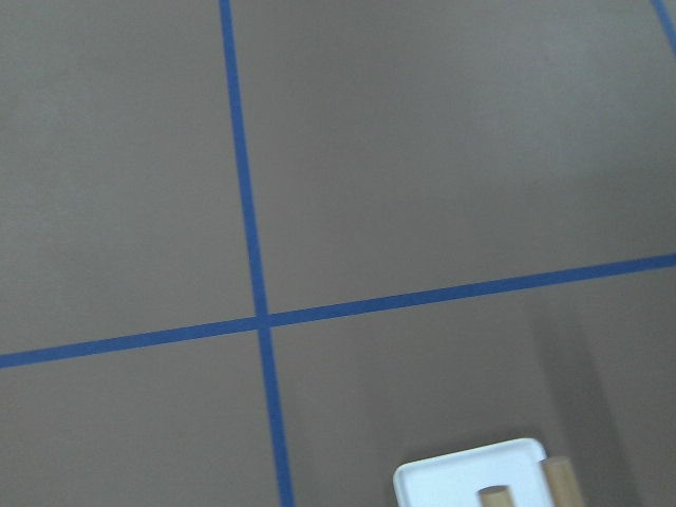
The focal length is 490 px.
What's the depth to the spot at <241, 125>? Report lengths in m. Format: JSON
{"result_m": 0.418}

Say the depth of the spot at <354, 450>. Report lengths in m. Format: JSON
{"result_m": 0.346}

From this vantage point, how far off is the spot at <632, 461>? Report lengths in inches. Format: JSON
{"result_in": 13.4}

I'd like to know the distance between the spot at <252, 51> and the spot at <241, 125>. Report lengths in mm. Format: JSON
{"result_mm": 75}

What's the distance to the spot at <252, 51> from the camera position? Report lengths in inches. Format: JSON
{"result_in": 17.3}

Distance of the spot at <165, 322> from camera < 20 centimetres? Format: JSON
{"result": false}

